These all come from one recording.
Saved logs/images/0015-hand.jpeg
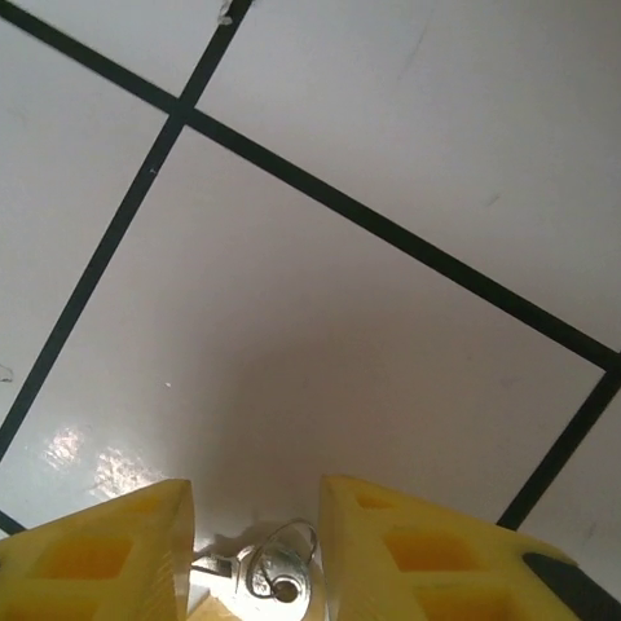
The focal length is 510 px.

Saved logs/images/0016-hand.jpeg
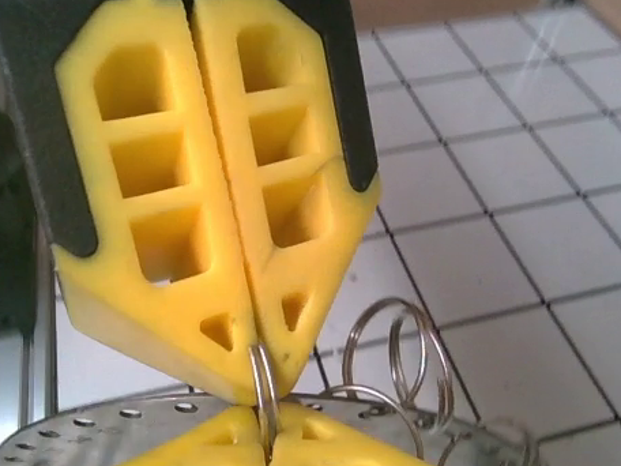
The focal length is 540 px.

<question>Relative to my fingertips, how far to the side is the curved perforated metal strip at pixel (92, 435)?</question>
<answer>4.1 centimeters to the left.</answer>
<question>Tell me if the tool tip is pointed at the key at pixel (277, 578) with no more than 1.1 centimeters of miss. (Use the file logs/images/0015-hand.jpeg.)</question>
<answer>No.</answer>
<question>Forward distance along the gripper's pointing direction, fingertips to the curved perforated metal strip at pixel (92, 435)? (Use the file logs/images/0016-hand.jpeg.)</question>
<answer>Approximately 2.5 centimeters.</answer>
